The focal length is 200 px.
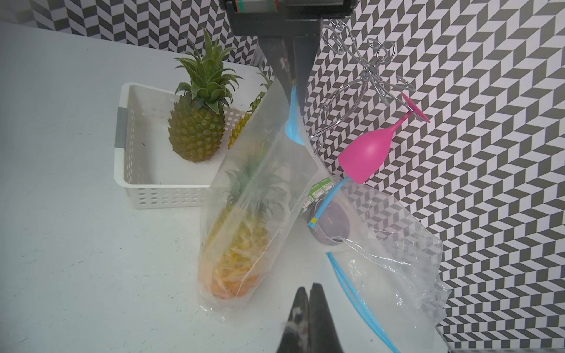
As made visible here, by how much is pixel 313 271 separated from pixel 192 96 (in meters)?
0.408

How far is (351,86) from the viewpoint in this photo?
0.593 m

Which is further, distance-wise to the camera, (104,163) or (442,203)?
(442,203)

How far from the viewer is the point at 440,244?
0.469 m

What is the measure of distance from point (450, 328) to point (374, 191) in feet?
1.403

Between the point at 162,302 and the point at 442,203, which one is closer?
the point at 162,302

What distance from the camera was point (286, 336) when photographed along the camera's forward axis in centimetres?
6.2

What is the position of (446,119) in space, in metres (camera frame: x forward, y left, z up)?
(0.465, -0.364, 0.138)

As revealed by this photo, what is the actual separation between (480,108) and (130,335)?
0.720m

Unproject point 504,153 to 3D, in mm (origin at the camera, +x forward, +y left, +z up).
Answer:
(415, -447, 57)

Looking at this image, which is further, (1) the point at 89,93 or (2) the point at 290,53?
(1) the point at 89,93

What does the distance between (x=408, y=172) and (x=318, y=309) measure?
0.572 m

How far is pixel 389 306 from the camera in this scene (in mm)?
431

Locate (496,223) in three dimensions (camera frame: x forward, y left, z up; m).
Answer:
(0.454, -0.471, -0.087)

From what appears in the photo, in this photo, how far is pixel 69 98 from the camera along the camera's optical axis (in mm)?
383

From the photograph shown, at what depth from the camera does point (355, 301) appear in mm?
431

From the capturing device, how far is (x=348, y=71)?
23.21 inches

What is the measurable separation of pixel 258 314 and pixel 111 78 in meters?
0.579

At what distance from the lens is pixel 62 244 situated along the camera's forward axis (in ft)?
0.899

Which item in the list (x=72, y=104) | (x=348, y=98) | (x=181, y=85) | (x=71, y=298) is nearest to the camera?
(x=71, y=298)

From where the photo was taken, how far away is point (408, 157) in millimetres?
537

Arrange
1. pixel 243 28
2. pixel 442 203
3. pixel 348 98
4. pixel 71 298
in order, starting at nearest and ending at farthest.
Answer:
1. pixel 243 28
2. pixel 71 298
3. pixel 442 203
4. pixel 348 98

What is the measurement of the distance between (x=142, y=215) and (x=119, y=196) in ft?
0.166
